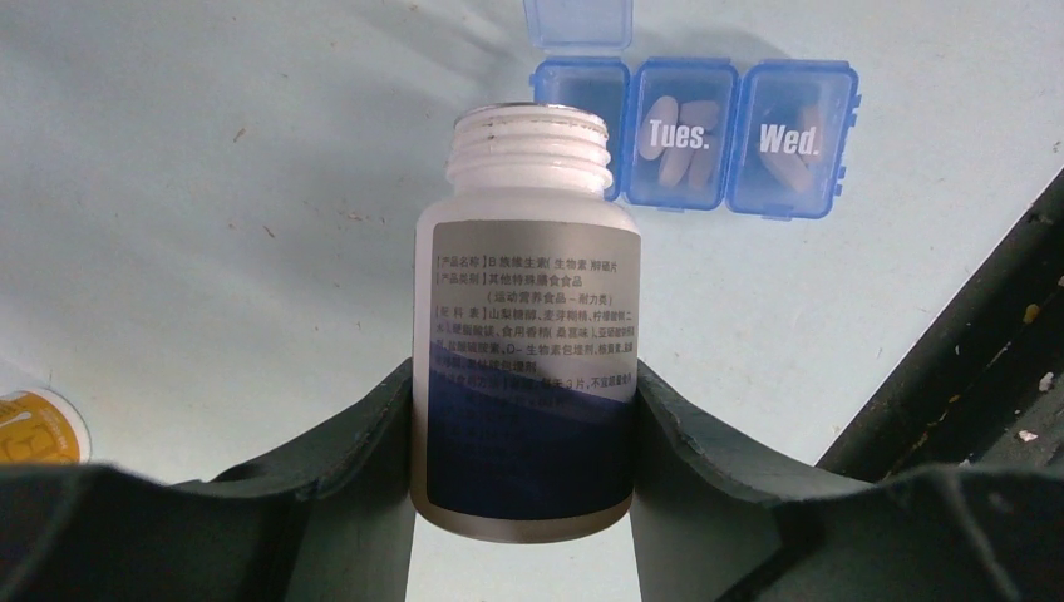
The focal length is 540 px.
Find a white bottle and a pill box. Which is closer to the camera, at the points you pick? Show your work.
White bottle: pixel (526, 256), depth ~ 9.8 cm
Pill box: pixel (729, 138), depth ~ 14.7 cm
Comparison: 9.8 < 14.7
Closer: white bottle
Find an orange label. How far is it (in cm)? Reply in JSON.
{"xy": [38, 439], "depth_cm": 24.7}
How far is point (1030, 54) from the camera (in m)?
0.14
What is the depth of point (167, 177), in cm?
21.6
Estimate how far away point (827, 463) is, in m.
0.19
